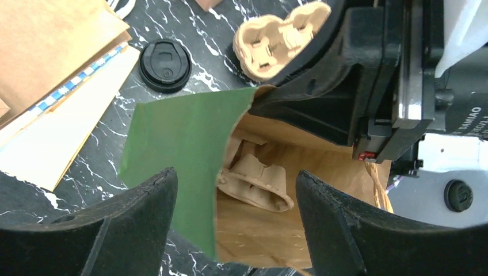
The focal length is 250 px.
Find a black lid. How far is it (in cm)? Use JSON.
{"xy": [165, 61], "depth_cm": 41.1}
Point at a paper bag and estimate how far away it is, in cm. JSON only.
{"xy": [60, 34], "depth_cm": 35.6}
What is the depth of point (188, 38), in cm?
46.2
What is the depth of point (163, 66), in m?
0.41
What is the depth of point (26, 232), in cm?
4.3
